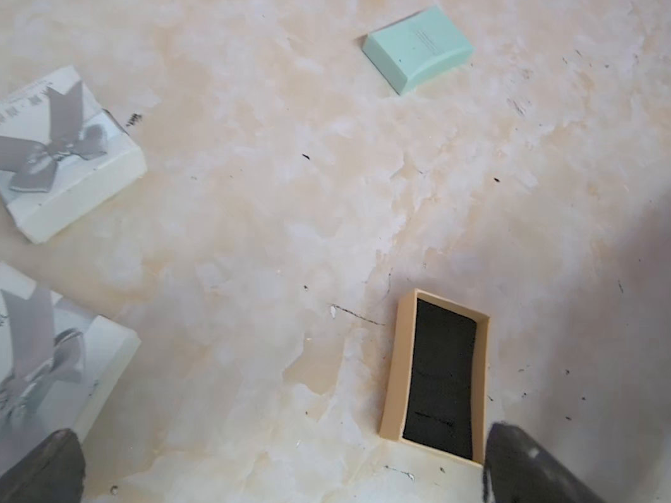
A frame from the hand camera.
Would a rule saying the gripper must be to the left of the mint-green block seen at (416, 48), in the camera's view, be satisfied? Yes
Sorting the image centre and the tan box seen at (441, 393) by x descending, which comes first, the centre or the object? The object
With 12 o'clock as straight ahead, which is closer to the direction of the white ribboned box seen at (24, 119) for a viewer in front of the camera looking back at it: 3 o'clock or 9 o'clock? 3 o'clock
